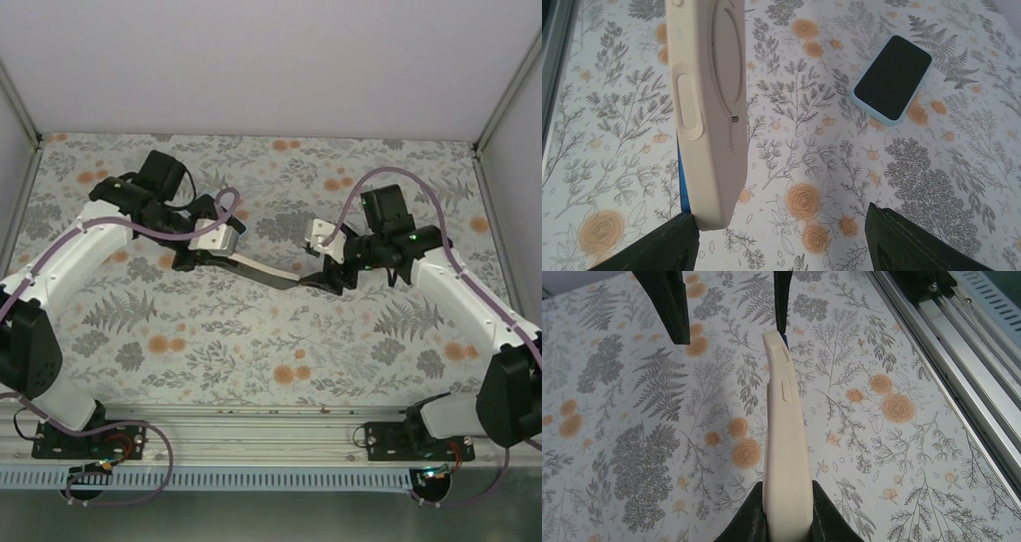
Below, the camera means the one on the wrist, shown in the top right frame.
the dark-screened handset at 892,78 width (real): 7.3 centimeters
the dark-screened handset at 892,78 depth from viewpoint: 33.8 centimeters
